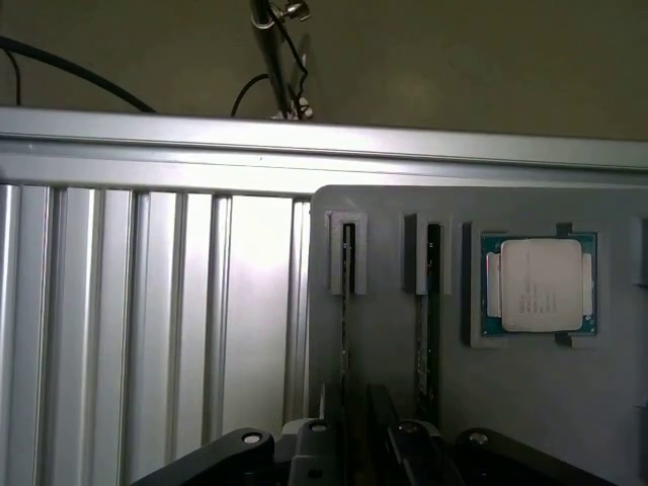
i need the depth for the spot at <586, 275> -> Seen from the camera, the spot at <586, 275> lies at a depth of 179 millimetres.
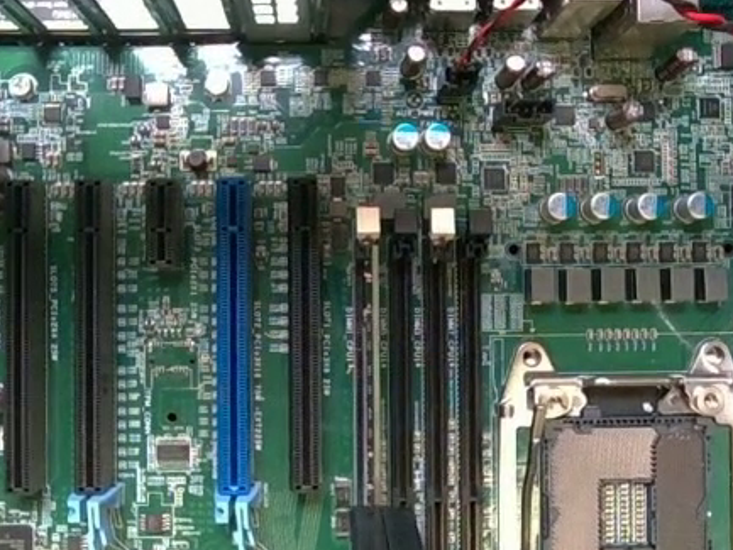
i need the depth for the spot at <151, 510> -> Seen from the camera, the spot at <151, 510> lies at a depth of 193 millimetres.
